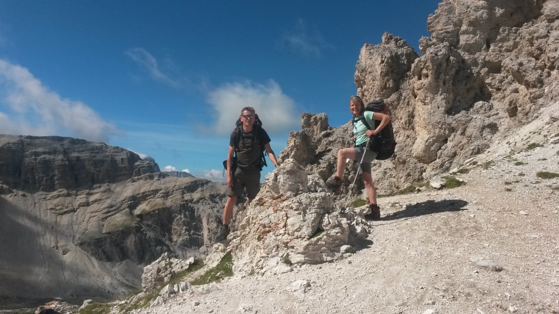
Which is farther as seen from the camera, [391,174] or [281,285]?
[391,174]

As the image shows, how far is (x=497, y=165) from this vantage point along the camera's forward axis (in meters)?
13.8

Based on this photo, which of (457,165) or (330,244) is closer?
(330,244)

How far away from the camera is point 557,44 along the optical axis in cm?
2352

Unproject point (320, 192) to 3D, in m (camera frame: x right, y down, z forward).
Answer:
(1.20, 1.02, 9.53)

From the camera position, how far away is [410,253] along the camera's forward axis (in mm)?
7395

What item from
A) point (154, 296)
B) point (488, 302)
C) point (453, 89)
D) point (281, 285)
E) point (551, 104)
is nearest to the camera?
point (488, 302)

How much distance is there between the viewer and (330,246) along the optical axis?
8.17m

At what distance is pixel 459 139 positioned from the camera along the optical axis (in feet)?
84.8

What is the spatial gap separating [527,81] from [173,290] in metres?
27.9

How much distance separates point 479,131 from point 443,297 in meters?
23.1

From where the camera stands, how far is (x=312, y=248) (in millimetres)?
8016

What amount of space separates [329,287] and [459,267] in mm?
2577

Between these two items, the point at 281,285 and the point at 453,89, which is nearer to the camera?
the point at 281,285

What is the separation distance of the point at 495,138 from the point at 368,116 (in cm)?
1934

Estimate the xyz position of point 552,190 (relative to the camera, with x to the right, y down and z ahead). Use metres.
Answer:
(8.58, 1.05, 10.30)

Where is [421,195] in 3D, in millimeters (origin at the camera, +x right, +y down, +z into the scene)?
(5413, 1465, 12492)

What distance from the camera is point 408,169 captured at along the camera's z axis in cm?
2942

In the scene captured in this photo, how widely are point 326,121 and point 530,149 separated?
2834 centimetres

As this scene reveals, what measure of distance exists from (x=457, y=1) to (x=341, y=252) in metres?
32.1

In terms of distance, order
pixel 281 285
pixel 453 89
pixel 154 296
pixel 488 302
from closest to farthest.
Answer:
pixel 488 302 < pixel 281 285 < pixel 154 296 < pixel 453 89

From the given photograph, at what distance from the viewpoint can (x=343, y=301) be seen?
6016mm

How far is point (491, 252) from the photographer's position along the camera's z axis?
698cm
